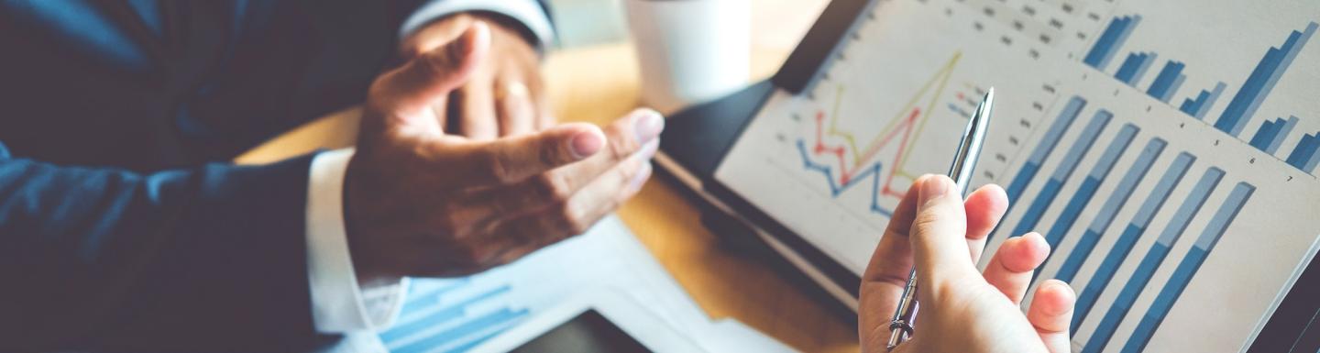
Q: Please tell me the depth of the white dress shirt cuff at x=338, y=260 as seen from the camera. Use centimeters. Answer in a sentence.
A: I'd say 53.6 centimeters.
Q: How much distance separates the camera from pixel x=1267, y=143 (centimeters)? Answer in a sentence.
A: It's roughly 40.0 centimeters from the lens.
Q: distance camera pixel x=685, y=68
Use centimeters. Answer in a sentence.
A: The depth is 62.4 centimeters.
